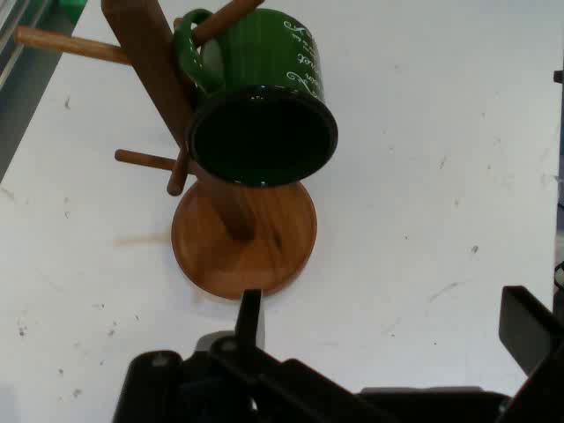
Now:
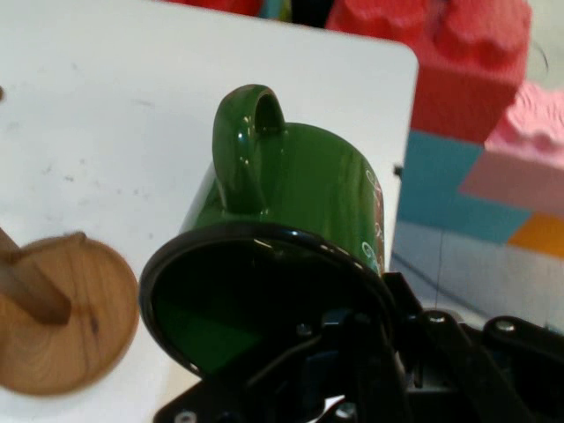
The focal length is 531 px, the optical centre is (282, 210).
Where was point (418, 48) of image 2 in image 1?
out of view
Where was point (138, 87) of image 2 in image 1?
hidden
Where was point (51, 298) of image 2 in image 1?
[246, 211]
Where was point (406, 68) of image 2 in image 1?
out of view
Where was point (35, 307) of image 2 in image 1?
[234, 218]
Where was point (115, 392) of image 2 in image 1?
[302, 296]
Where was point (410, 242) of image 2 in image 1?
hidden
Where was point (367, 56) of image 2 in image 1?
out of view
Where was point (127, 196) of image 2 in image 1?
hidden
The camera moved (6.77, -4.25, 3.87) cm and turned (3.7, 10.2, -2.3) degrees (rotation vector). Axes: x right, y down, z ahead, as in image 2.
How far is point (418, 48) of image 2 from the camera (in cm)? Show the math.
Same point in image 1: out of view, so can't triangulate
Depth ≈ 82.8 cm
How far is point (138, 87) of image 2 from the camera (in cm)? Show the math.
Same point in image 1: hidden, so can't triangulate
Depth ≈ 63.3 cm
